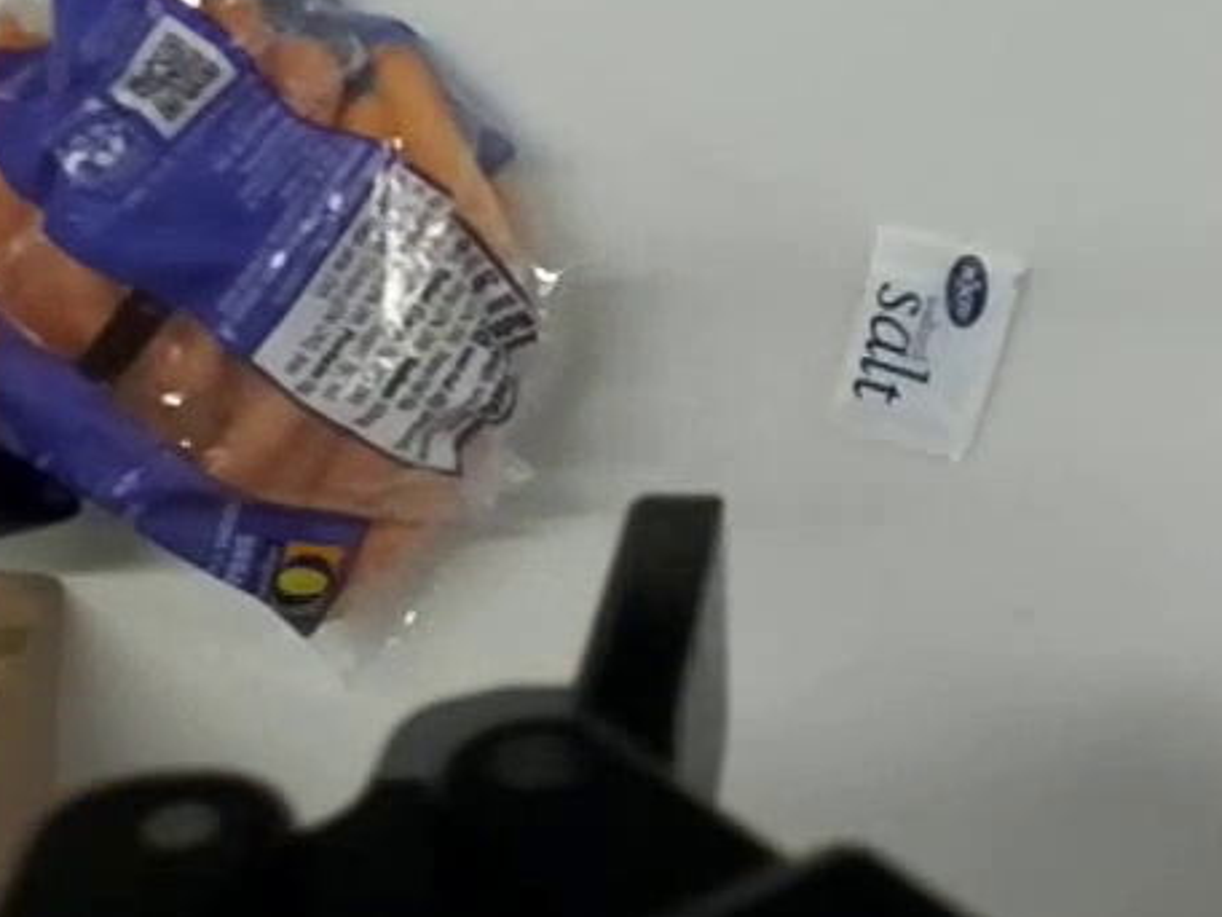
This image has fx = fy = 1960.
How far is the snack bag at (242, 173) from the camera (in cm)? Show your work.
True size ≈ 7.9 cm
Opposite edges: (33, 459), (361, 12)
Size in pixels = sqrt((361 - 33)^2 + (459 - 12)^2) = 554 px
Distance = focal length * true size / size in pixels = 1960 * 7.9 / 554 = 27.9 cm
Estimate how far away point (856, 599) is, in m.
0.345
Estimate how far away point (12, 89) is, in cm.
26.5
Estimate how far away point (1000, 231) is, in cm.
32.4
